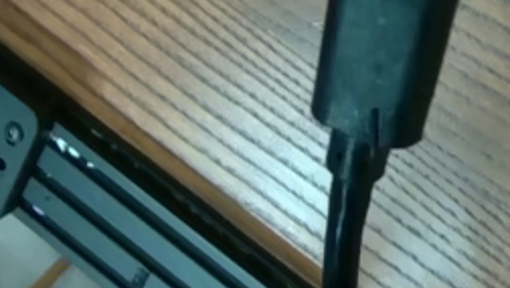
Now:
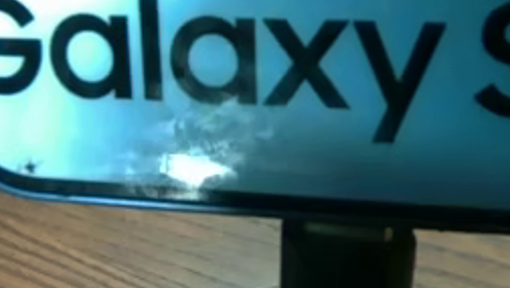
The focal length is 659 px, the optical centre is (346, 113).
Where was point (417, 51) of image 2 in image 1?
moved
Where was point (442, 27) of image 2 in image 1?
out of view
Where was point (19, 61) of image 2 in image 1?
out of view
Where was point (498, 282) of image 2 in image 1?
out of view
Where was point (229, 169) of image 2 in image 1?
moved
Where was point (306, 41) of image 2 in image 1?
out of view
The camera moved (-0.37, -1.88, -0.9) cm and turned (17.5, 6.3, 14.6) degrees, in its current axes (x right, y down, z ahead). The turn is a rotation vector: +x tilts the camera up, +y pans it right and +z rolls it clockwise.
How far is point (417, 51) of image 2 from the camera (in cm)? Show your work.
Match in image 1: it moved, so can't triangulate
Depth ≈ 5.2 cm
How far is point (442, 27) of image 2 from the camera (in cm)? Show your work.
Match in image 1: out of view, so can't triangulate
Depth ≈ 5.1 cm
